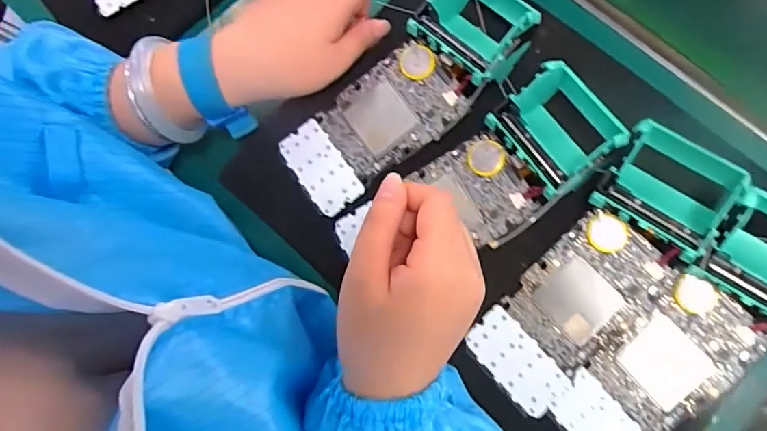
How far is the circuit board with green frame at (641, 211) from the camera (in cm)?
30.3
